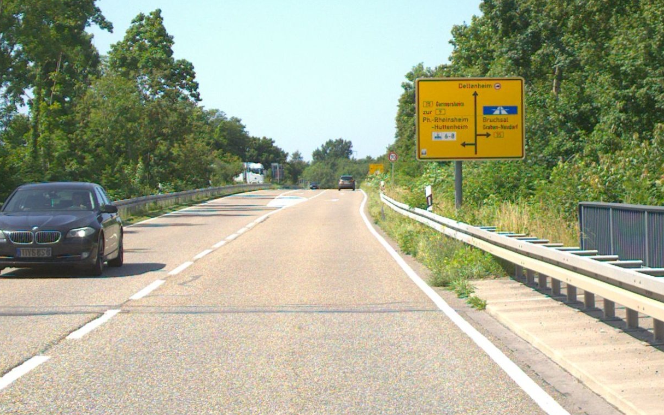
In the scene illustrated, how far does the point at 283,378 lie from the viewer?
44.4 feet

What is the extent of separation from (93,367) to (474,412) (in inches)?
155

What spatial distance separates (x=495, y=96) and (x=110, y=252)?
28699 millimetres

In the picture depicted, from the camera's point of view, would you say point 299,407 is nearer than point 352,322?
Yes

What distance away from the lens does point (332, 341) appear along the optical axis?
16680mm

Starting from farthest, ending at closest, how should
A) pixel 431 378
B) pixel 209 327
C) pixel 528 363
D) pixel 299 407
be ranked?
pixel 209 327 > pixel 528 363 > pixel 431 378 > pixel 299 407

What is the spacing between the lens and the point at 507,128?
57082 mm

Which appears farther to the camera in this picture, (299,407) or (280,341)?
(280,341)

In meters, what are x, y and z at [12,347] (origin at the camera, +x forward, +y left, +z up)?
(15.97, 2.72, -1.18)

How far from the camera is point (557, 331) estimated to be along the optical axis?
1674cm

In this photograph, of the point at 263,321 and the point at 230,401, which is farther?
the point at 263,321

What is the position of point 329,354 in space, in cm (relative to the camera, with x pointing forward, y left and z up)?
(1540, 2, -120)

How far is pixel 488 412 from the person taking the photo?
1150 centimetres

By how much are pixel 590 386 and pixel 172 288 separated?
1222 cm

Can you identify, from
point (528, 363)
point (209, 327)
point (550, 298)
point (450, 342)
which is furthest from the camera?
point (550, 298)

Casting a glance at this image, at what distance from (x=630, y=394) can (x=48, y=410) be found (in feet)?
12.1

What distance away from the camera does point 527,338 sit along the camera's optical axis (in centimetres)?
1696

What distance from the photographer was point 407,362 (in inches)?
583

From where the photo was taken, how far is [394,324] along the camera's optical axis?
60.8ft

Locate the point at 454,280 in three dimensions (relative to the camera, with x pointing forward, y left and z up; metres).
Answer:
(26.06, -1.71, -1.01)

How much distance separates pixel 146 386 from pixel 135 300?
914 centimetres

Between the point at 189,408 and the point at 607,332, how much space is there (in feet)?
18.4

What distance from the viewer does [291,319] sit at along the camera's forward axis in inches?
759
